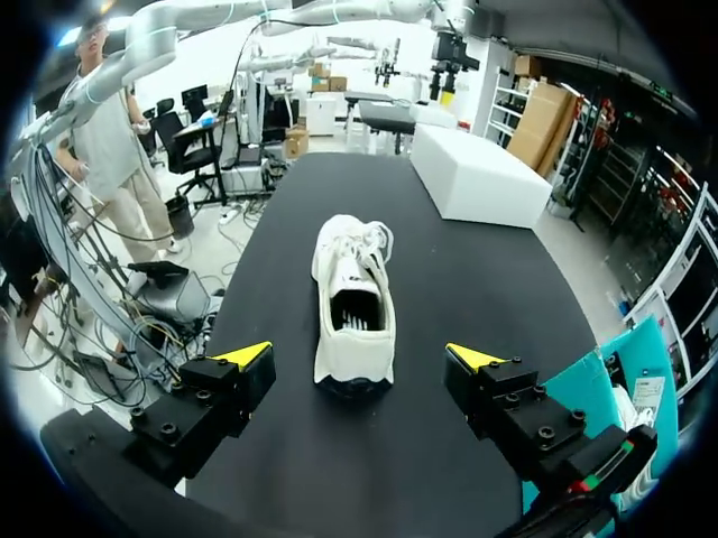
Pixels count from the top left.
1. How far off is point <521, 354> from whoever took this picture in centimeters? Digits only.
28.5
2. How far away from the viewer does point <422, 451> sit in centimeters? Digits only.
19.7
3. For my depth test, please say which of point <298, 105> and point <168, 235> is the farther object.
point <298, 105>
